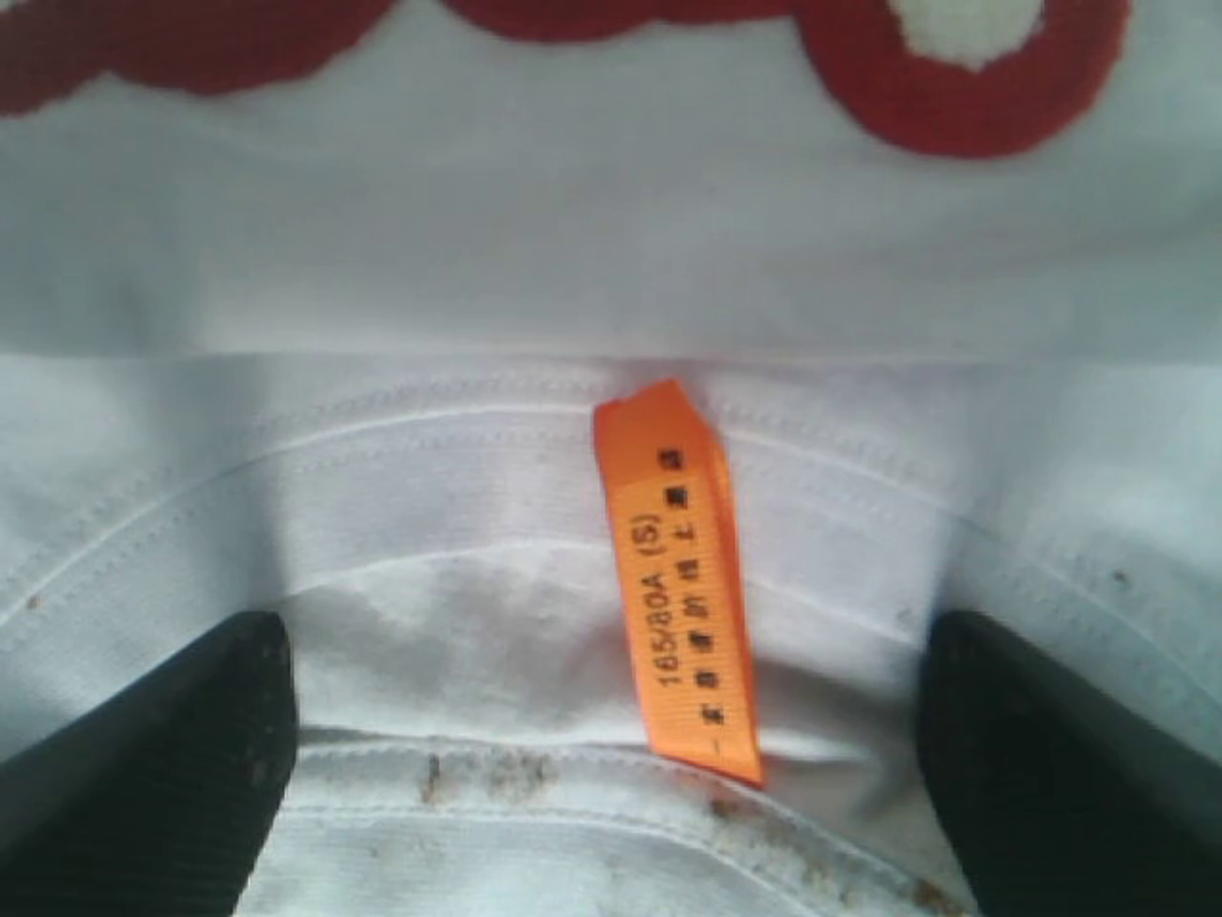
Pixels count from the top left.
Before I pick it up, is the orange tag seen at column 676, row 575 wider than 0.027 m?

no

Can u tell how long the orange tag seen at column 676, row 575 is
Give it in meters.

0.048 m

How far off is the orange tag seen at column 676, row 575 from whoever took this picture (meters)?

0.106 m

